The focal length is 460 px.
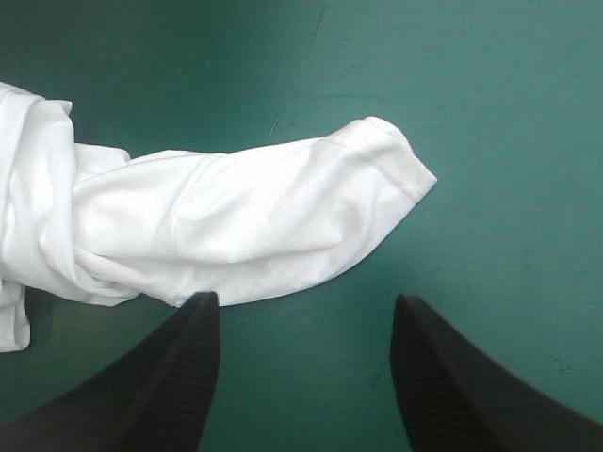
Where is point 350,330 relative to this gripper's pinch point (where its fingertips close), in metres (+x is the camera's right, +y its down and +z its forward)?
(0.031, 0.051, 0.180)

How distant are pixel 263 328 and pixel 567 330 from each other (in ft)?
0.616

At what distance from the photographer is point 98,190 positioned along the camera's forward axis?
11.54 inches

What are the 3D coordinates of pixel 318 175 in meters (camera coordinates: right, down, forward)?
(0.011, -0.017, 0.283)

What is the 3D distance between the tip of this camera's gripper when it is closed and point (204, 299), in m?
0.028

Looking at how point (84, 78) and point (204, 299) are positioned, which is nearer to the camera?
point (204, 299)

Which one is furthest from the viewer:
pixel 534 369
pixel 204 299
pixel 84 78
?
pixel 84 78

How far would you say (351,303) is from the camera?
304 mm

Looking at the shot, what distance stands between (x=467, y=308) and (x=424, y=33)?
18.3 centimetres

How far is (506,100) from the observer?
11.86 inches

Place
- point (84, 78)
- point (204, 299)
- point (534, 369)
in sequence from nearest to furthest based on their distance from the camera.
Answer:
1. point (204, 299)
2. point (534, 369)
3. point (84, 78)

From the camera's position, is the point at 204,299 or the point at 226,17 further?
the point at 226,17

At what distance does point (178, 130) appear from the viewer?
1.105 feet

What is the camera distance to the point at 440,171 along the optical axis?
30.4cm

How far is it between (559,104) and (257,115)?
195mm

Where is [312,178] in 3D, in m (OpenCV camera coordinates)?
(0.007, -0.015, 0.283)

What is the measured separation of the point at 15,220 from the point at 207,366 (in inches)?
9.08

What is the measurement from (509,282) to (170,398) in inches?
10.15

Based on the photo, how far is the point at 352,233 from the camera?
11.67 inches

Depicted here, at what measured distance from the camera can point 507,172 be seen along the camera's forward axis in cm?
29.7

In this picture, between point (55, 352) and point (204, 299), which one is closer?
point (204, 299)

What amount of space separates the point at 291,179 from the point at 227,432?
0.173 metres

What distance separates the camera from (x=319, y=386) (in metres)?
0.302

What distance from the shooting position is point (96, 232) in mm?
296

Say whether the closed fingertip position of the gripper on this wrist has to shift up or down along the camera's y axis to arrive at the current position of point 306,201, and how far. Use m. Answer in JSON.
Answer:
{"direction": "up", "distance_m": 0.034}

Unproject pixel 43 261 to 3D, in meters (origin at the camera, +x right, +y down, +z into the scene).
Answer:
(-0.157, 0.035, 0.288)

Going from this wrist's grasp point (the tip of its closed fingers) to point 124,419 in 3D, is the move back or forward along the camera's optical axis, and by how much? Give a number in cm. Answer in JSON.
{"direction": "back", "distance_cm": 5.6}
